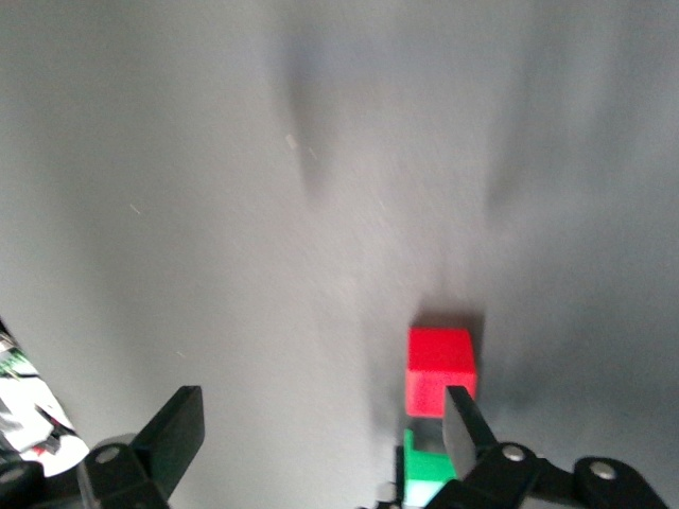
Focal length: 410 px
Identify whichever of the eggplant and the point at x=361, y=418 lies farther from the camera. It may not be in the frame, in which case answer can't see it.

can't see it

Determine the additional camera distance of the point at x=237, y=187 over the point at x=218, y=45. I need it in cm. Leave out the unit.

3.3

